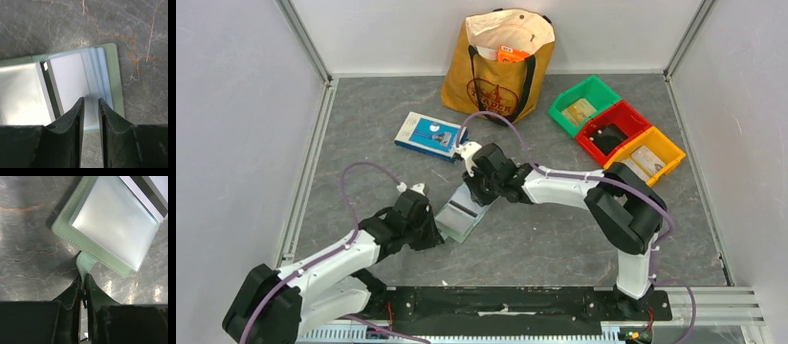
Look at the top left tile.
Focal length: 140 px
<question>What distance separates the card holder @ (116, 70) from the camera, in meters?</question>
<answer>0.16 m</answer>
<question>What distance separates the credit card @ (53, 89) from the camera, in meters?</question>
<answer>0.16 m</answer>
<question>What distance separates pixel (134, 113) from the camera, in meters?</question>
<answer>0.16 m</answer>
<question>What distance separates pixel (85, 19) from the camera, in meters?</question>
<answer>0.16 m</answer>
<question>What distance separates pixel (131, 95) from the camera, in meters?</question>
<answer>0.16 m</answer>
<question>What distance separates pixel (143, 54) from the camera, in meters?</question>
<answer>0.15 m</answer>
